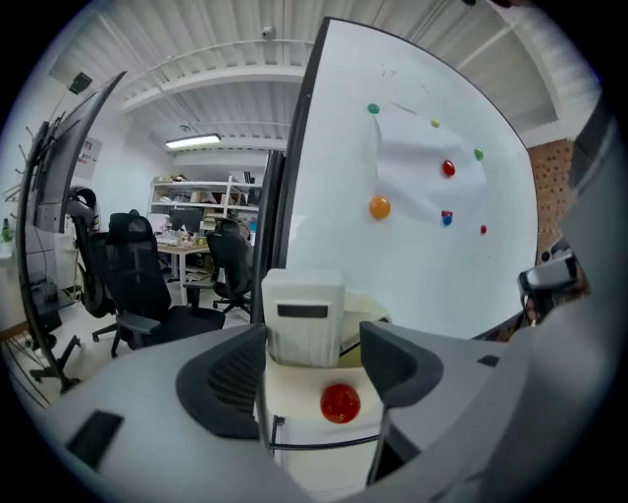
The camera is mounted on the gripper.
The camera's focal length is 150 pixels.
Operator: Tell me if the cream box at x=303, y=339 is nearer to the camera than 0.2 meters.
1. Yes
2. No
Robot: 1
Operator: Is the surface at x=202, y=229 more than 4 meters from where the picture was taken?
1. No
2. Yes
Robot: 1
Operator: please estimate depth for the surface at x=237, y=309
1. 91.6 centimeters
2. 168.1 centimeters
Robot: 2
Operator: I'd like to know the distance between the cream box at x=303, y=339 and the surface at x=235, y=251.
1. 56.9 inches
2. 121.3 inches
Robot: 1
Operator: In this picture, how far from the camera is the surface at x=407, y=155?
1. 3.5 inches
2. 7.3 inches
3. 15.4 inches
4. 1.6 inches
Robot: 2
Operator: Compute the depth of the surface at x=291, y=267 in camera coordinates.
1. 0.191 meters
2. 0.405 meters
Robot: 1
